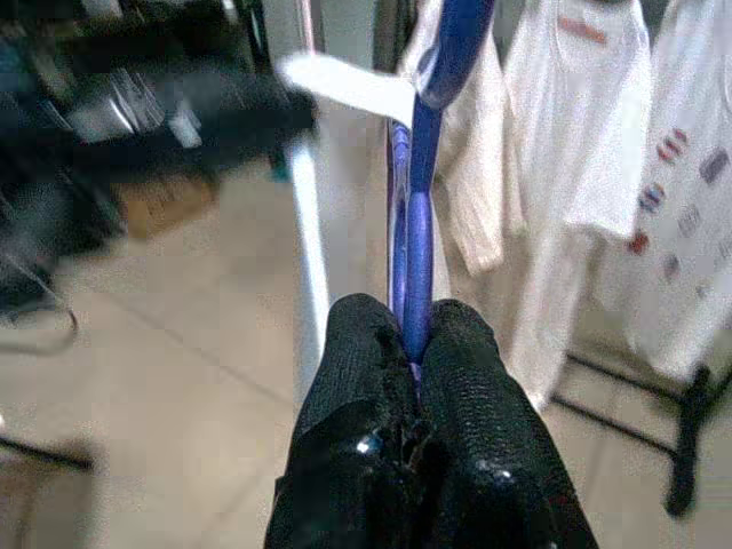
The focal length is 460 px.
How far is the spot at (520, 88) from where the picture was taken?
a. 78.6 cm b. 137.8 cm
a. 78.6 cm
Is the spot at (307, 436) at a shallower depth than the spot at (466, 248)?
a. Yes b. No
a. Yes
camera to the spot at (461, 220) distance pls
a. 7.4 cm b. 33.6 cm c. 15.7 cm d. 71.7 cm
d. 71.7 cm
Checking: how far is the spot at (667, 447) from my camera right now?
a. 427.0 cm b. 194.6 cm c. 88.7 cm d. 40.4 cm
c. 88.7 cm
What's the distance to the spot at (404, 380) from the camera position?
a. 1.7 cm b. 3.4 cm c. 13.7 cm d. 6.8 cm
d. 6.8 cm
